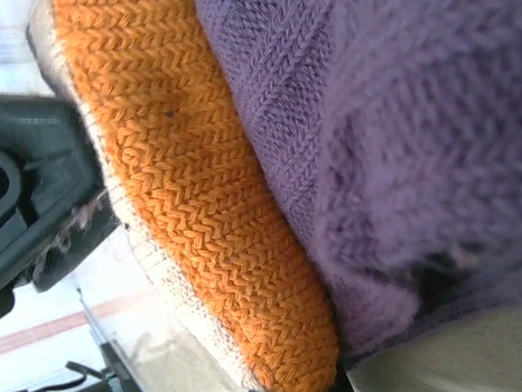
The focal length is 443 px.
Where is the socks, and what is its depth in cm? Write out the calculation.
Pixel: (197, 199)
Edge pixels: (126, 228), (260, 168)
Size in pixels = sqrt((260 - 126)**2 + (228 - 168)**2) = 147 px
Real size ~ 2.7 cm
Depth = focal length * real size / size in pixels = 443 * 2.7 / 147 = 8.1 cm
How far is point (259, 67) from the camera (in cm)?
7.5
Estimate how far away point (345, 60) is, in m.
0.063
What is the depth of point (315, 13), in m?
0.066
